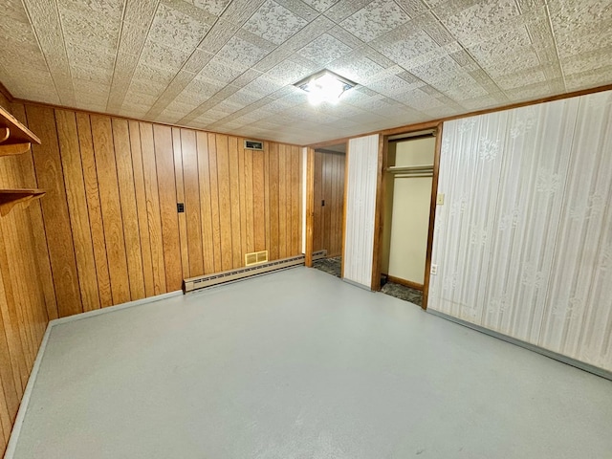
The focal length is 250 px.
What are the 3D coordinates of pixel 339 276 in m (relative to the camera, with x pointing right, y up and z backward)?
(0.57, -0.80, -4.13)

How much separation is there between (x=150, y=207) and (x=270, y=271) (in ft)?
6.68

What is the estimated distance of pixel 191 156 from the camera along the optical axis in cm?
326

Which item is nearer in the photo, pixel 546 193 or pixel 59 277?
pixel 546 193

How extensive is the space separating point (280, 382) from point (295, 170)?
11.1ft

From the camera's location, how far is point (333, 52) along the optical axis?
1.41 metres

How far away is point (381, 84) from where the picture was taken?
1.82m

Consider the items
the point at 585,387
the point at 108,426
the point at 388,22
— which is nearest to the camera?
the point at 388,22

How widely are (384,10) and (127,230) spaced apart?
3208mm

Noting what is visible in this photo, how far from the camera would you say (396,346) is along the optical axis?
227 cm

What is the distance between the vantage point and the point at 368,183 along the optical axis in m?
3.47

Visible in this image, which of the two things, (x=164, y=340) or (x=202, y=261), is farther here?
(x=202, y=261)

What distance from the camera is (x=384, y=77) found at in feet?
5.63

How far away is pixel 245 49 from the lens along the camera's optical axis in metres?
1.40

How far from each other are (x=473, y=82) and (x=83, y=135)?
142 inches

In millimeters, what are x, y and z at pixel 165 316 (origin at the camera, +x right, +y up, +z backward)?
(-1571, -981, -2758)

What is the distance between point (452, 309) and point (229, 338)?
94.8 inches

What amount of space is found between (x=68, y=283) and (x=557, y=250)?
4.68 m

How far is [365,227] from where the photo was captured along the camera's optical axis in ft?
11.7

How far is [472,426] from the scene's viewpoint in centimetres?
150

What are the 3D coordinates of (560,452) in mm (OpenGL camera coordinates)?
(1408, -1233, -1358)

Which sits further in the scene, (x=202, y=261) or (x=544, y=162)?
(x=202, y=261)

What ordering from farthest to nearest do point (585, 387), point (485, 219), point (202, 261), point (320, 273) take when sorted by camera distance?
point (320, 273), point (202, 261), point (485, 219), point (585, 387)
